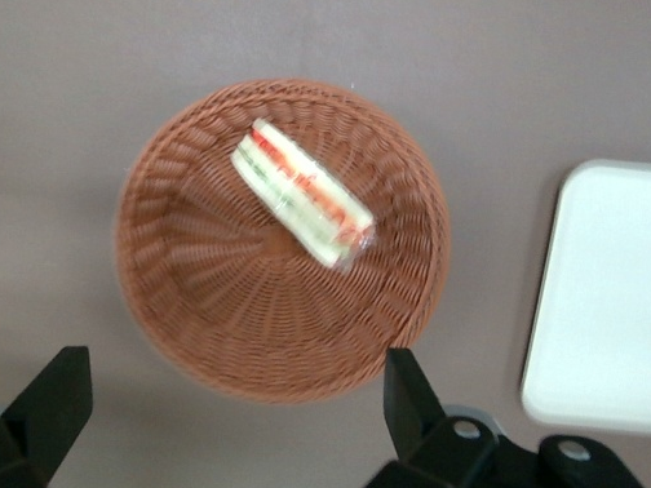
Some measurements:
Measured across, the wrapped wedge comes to 5.2 centimeters.
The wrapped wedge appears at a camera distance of 38.5 centimeters.
